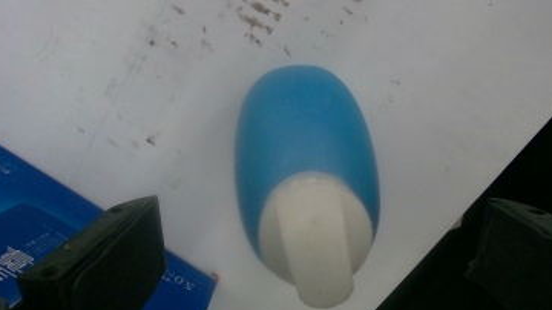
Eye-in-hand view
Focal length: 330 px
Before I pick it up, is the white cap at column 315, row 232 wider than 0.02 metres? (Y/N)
Y
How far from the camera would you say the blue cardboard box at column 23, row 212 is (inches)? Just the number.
9.2
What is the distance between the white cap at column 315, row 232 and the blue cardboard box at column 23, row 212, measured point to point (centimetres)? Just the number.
24.3
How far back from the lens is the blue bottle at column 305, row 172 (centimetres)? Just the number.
10.3
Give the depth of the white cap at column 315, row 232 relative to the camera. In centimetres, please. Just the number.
8.6
